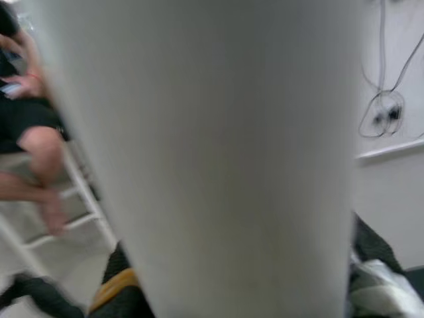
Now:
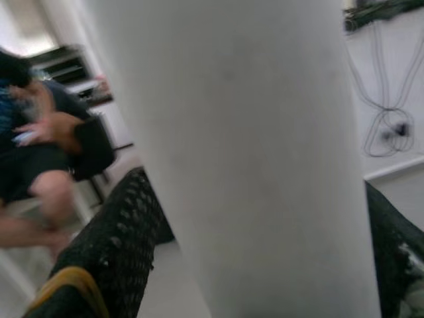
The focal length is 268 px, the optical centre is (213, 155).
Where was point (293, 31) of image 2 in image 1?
out of view
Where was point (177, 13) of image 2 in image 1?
out of view
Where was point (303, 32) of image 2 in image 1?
out of view
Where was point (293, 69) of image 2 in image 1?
out of view
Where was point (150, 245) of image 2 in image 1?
on the gripper
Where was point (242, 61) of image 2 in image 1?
out of view
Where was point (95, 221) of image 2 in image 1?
on the gripper
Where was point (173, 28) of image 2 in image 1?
out of view
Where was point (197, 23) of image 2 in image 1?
out of view
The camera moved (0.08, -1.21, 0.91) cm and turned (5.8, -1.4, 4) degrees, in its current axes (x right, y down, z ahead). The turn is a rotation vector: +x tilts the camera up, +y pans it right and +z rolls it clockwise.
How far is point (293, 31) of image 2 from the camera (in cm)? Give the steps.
In image 1: out of view, so can't triangulate
Estimated depth ≈ 4.6 cm
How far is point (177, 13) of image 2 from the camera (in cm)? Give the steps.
In image 1: out of view, so can't triangulate
Estimated depth ≈ 4.5 cm
